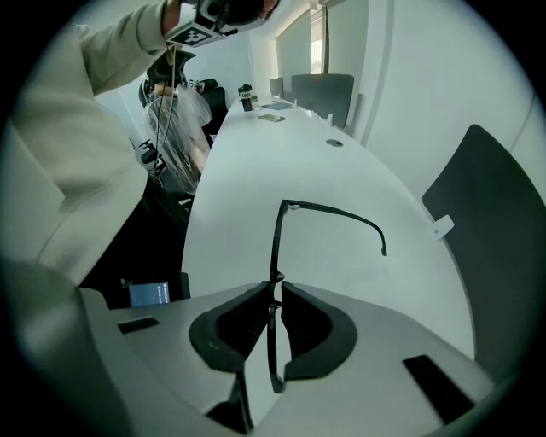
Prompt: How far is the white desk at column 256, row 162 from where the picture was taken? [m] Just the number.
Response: 0.351

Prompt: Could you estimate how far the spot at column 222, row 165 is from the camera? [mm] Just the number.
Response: 362

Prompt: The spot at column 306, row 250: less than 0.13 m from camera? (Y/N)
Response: N

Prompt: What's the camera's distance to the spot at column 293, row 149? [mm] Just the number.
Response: 381

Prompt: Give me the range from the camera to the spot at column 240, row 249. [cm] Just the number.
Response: 21.0

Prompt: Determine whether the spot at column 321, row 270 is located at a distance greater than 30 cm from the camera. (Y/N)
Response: N

